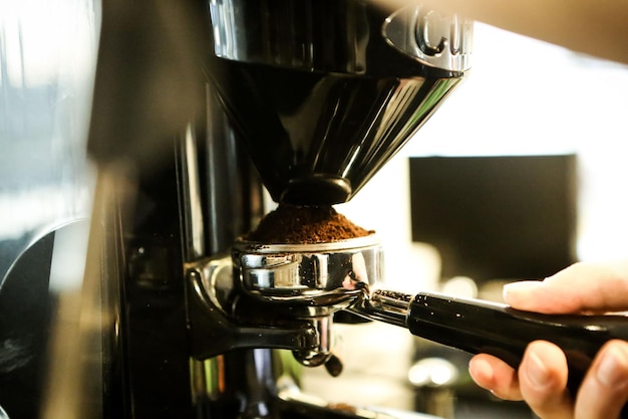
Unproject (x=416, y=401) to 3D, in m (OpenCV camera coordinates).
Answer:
(0.11, 0.21, 0.70)

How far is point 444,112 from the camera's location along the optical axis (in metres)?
0.88

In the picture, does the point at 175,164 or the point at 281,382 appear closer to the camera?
the point at 175,164

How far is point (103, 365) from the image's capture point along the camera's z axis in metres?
0.41

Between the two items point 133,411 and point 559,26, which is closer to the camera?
point 559,26

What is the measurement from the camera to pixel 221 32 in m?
0.36

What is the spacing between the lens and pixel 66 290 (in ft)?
1.34

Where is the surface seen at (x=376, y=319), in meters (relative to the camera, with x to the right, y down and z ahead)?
(0.04, 0.07, 0.40)

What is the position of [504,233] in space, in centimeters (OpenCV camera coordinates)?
(26, 3, 87)

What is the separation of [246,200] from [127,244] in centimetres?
10

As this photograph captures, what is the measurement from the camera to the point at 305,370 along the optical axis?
679 mm

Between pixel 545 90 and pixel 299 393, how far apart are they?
561 millimetres

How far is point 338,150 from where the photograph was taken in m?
0.39

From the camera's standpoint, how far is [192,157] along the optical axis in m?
0.44

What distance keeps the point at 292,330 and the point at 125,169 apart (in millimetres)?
149

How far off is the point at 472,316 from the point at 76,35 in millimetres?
289

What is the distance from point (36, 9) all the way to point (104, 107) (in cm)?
7

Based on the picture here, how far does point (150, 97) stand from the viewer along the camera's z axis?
0.41 m

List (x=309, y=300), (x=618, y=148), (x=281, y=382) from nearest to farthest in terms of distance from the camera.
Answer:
(x=309, y=300)
(x=281, y=382)
(x=618, y=148)

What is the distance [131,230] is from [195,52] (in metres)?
0.12

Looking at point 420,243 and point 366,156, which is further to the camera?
point 420,243

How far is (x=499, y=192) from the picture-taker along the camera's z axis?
0.87 meters

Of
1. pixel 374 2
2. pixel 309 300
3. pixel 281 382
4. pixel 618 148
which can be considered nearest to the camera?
pixel 374 2
